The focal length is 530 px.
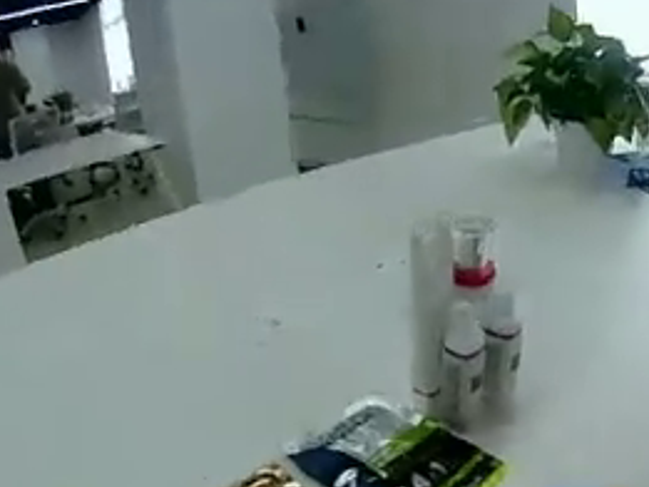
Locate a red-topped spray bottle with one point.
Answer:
[471, 331]

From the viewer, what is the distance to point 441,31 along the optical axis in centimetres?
279.5

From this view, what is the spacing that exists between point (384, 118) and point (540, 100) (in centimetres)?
228.3

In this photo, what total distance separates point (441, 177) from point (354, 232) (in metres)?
0.371

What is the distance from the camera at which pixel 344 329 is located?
60.3cm

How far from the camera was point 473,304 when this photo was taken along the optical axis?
0.405m

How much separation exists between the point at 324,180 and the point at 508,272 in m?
0.637

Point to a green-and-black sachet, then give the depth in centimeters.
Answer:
(418, 483), 36.8 centimeters

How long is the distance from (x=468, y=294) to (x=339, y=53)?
326.6cm

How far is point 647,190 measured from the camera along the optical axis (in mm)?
963

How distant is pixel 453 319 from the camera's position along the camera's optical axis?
1.319 feet

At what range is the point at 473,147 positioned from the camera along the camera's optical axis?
4.698 feet

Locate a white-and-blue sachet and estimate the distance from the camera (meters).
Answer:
(346,448), 0.413 meters

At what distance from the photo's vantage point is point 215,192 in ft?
9.713

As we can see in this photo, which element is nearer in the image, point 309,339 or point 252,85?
point 309,339

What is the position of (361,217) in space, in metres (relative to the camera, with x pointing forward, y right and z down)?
(0.963, 0.068, -0.048)

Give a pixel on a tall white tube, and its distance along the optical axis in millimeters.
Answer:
[431, 294], 399 millimeters

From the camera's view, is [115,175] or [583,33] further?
[115,175]

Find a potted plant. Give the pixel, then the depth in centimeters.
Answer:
(575,88), 100.3 centimeters

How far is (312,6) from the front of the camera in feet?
11.224

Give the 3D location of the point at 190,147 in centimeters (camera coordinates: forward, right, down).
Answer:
(279.4, -73.3, -53.0)

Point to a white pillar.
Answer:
[192,6]

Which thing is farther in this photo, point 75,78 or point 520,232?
point 75,78
